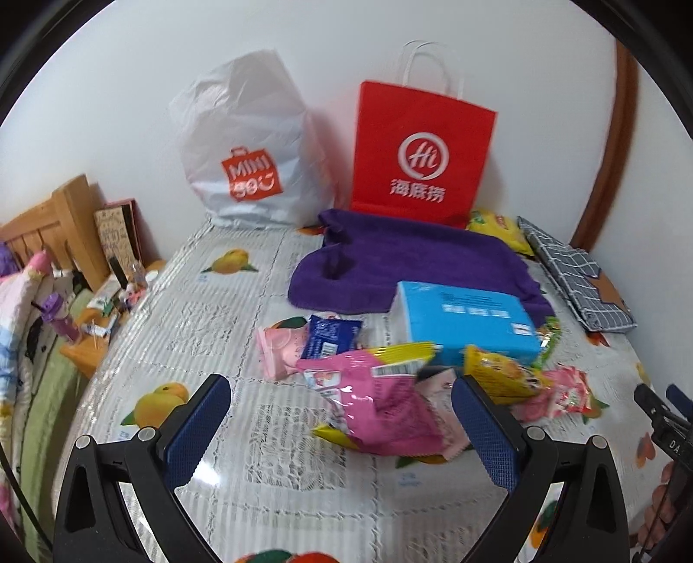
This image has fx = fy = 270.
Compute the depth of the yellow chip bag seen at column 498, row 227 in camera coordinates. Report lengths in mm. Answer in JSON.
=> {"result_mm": 477}
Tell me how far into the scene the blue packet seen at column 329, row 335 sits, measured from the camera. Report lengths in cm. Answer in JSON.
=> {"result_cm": 24.1}
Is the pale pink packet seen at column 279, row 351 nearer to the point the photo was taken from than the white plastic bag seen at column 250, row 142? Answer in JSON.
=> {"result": true}
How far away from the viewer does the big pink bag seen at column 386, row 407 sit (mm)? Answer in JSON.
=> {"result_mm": 171}
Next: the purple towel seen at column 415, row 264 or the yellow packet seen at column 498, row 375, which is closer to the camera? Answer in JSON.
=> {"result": "yellow packet"}
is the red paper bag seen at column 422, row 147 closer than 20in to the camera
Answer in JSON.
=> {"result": true}
